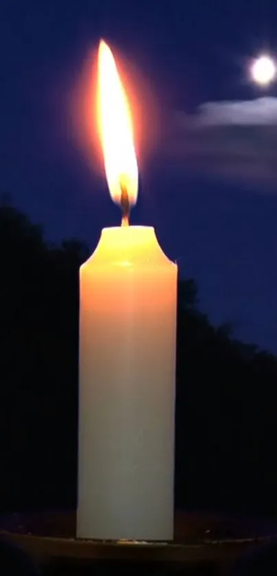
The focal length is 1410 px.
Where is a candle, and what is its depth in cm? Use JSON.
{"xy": [125, 354], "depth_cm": 31.6}
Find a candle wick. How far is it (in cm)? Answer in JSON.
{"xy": [124, 206], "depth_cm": 32.9}
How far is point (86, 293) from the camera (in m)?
0.320
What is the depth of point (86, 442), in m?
0.319
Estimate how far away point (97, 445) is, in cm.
31.7
